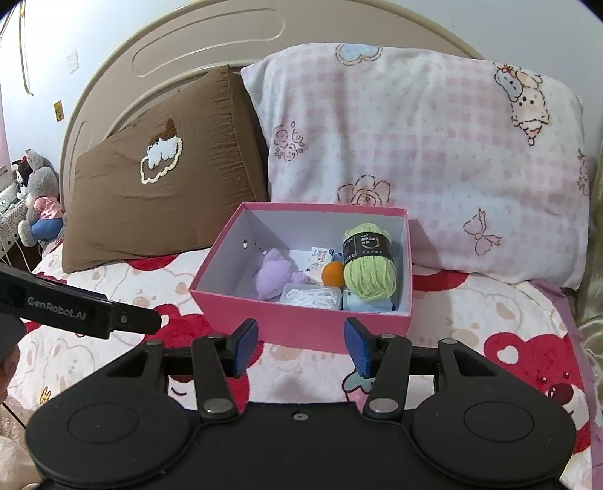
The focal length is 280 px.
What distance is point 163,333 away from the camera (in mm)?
434

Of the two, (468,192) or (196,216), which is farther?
(196,216)

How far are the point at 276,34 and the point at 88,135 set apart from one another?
0.67 metres

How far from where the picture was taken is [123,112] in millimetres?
573

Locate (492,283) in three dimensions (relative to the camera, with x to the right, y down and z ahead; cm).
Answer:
(33.2, 3.7, 40.5)

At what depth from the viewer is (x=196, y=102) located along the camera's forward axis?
46.2 cm

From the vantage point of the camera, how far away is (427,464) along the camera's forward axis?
0.04 meters

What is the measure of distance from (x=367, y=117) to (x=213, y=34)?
373 millimetres

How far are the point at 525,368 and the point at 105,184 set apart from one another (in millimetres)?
929

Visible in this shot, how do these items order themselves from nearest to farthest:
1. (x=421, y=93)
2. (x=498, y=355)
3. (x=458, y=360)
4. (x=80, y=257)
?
(x=458, y=360)
(x=498, y=355)
(x=421, y=93)
(x=80, y=257)

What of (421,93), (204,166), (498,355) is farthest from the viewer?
(204,166)

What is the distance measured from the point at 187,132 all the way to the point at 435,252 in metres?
0.51

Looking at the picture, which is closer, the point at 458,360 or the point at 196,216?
the point at 458,360

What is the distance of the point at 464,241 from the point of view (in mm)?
404

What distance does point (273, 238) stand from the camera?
0.53 meters

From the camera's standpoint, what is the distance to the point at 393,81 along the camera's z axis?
355 millimetres

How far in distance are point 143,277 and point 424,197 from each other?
22.54 inches

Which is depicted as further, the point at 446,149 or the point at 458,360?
the point at 446,149

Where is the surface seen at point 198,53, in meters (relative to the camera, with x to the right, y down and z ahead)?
(-0.216, -0.445, 0.455)

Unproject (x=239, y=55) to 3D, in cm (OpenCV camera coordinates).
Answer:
(-12.2, -41.4, 44.7)

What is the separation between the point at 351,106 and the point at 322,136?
73mm

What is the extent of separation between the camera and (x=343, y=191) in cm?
46.1

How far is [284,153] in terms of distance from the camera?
1.576ft
